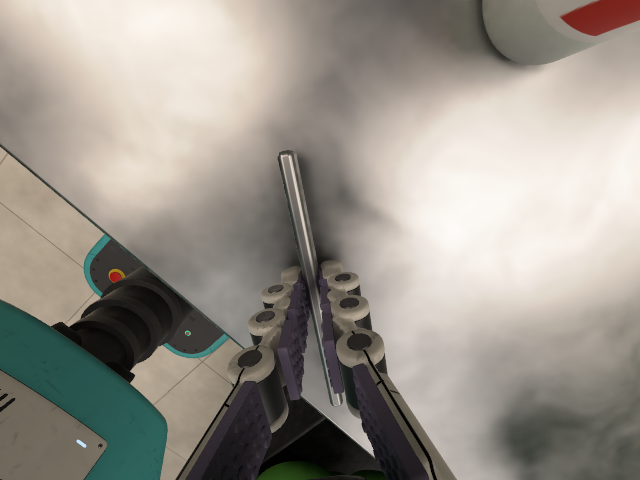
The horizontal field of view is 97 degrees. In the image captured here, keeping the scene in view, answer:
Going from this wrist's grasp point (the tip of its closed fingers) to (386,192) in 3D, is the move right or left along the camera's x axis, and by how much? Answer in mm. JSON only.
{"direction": "right", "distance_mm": 38}

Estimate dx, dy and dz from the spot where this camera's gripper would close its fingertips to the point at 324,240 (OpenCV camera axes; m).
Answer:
(0.006, -0.029, 0.010)

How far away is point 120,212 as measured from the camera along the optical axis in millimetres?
152

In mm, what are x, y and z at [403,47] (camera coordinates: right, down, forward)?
(39, -89, 130)

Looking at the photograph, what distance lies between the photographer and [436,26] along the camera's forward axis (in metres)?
0.128

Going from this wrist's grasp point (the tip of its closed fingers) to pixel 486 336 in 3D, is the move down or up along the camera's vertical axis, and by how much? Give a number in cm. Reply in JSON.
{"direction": "down", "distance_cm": 3.1}

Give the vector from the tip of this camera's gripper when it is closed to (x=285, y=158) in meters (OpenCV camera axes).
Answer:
(-0.012, -0.066, -0.020)

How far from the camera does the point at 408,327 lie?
0.570ft

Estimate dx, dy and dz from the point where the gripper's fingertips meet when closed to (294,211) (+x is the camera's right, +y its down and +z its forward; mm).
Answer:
(-9, -43, -13)

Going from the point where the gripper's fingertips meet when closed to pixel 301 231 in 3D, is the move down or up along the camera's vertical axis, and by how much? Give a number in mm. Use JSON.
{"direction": "up", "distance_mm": 33}

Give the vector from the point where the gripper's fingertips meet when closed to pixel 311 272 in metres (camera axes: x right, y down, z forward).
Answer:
(-0.001, -0.013, -0.004)

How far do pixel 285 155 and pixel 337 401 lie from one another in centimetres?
14.2

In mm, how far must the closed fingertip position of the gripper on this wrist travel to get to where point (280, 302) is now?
27

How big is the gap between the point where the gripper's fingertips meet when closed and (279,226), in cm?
4.2

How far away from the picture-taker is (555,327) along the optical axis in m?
0.174

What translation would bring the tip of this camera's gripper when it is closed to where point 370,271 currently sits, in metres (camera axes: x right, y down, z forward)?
(0.032, -0.011, 0.016)

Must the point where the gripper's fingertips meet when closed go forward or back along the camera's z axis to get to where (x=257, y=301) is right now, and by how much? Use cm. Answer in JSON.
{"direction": "forward", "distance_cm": 2.1}

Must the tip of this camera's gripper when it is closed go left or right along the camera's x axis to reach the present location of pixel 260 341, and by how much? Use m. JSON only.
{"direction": "left", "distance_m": 0.020}
